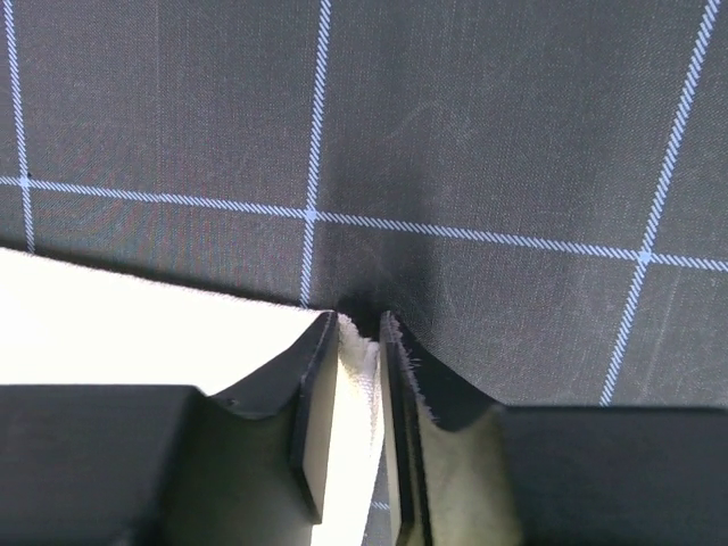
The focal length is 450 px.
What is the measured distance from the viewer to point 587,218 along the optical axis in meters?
0.134

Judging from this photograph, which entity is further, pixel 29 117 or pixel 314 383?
pixel 29 117

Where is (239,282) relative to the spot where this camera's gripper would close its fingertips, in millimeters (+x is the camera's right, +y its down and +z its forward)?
(-42, -14, 8)

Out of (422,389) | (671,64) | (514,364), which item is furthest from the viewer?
(514,364)

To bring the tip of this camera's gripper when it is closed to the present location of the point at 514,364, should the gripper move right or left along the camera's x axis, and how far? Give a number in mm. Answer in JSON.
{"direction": "right", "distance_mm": 52}

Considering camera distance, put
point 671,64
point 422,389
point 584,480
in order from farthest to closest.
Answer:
point 671,64, point 422,389, point 584,480

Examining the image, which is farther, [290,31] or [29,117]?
[29,117]

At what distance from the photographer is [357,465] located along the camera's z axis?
16.2 cm

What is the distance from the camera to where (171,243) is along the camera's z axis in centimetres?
15.8

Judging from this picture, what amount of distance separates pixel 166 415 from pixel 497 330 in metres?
0.128

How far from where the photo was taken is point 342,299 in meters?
0.152

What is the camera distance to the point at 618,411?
3.4 centimetres

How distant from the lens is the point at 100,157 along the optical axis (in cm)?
15.4

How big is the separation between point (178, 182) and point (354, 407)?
3.89 inches

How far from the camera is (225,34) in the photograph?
0.453 feet

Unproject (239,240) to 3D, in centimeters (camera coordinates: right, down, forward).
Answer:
(-4.3, -1.1, 15.3)

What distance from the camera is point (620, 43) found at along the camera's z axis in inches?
4.79

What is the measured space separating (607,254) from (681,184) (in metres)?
0.027

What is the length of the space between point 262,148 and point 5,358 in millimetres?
135

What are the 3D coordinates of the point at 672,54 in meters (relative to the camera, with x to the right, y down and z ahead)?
(0.084, -0.060, 0.120)

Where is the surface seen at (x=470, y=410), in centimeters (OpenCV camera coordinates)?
(1.7, 2.3, 7.4)

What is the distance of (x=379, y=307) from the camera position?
151 mm

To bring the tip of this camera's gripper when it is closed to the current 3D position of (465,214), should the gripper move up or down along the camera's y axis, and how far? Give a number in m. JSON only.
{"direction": "up", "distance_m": 0.036}

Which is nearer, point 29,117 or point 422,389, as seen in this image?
point 422,389

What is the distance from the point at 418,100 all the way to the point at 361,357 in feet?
0.277

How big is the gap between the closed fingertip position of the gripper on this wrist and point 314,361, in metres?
0.052
